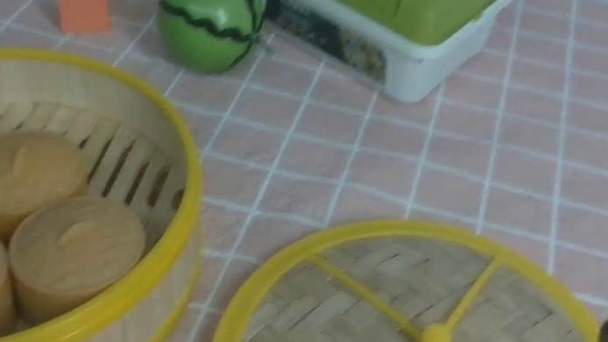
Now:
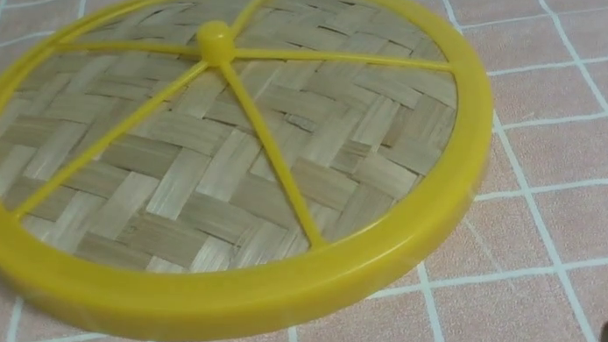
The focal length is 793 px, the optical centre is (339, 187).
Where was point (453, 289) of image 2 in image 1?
out of view
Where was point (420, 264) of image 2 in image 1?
out of view
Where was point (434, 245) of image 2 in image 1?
out of view
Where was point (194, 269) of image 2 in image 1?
out of view
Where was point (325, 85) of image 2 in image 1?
out of view
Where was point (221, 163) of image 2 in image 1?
out of view
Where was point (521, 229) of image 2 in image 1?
out of view
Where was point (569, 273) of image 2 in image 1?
out of view
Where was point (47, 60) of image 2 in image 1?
[299, 270]
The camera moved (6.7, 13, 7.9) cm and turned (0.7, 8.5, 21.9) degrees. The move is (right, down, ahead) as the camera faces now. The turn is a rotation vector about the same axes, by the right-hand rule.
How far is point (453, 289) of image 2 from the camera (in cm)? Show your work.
In image 1: out of view, so can't triangulate
Estimated depth ≈ 28.8 cm
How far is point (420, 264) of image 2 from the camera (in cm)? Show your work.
In image 1: out of view, so can't triangulate
Estimated depth ≈ 29.7 cm
